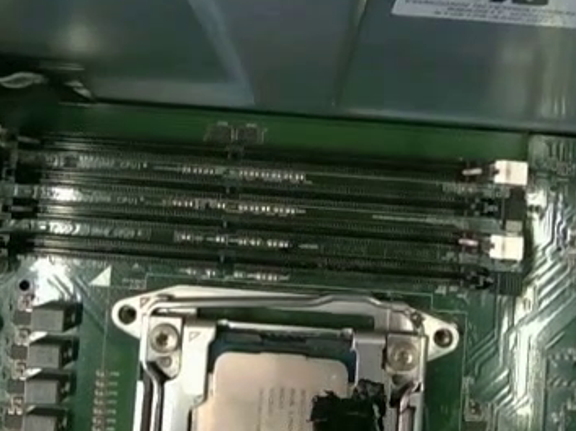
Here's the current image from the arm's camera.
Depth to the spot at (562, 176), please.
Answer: about 19.5 centimetres
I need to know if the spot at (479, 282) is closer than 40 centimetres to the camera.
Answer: yep
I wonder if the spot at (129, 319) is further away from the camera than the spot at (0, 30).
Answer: yep
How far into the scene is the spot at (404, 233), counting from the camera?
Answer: about 19.2 centimetres
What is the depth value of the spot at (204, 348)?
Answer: about 19.1 centimetres
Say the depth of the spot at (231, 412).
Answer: about 19.0 centimetres
